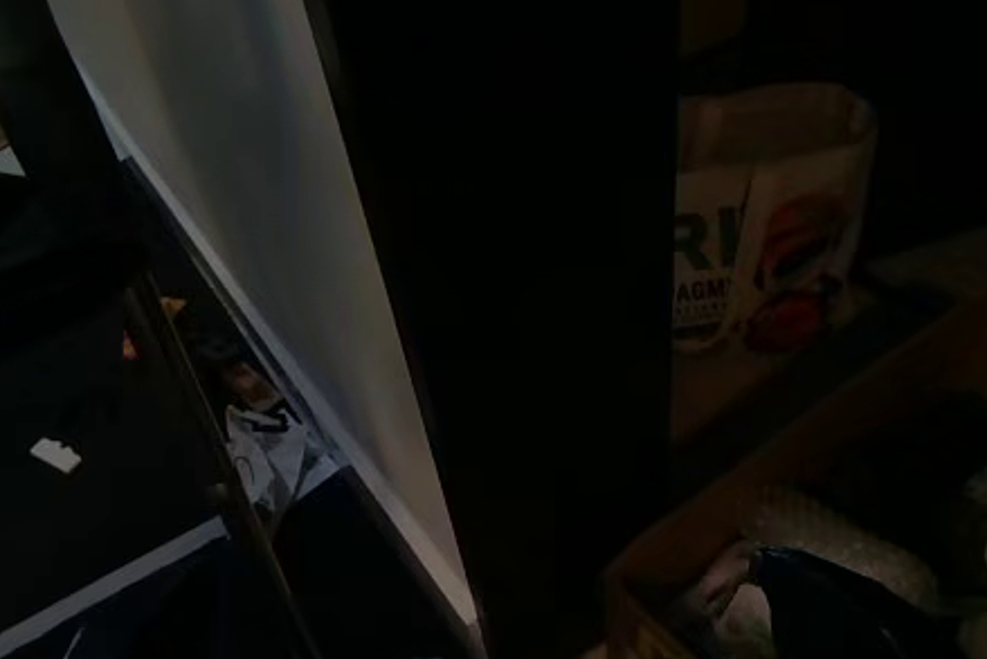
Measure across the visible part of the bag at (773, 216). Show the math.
Real size ≈ 25.9 cm
Endpoints: (769, 352), (777, 87)
Size in the image = √((777 − 769)² + (352 − 87)²) = 265 px
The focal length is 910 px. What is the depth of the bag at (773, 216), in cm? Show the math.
Depth = focal length × real size ÷ size in the image = 910 × 25.9 ÷ 265 = 88.9 cm
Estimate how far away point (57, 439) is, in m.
1.150
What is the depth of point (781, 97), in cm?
88.2
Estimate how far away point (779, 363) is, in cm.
92.3
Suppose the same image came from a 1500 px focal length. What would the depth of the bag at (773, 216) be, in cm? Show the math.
Depth = focal length × real size ÷ size in the image = 1500 × 25.9 ÷ 265 = 146.6 cm
